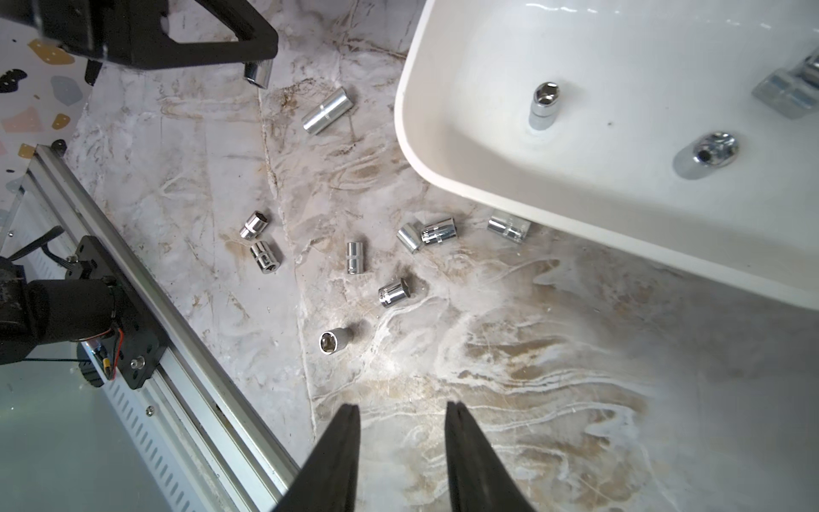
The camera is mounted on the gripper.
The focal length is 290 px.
Measured at the fingertips, my distance to the small socket located at (x=393, y=292) is 5.0 inches.
The approach-axis offset between the TCP and the chrome socket located at (x=257, y=221) is 7.5 inches.
The left/right displacement of the chrome socket located at (x=257, y=221) relative to the tool tip is 5.5 inches to the left.
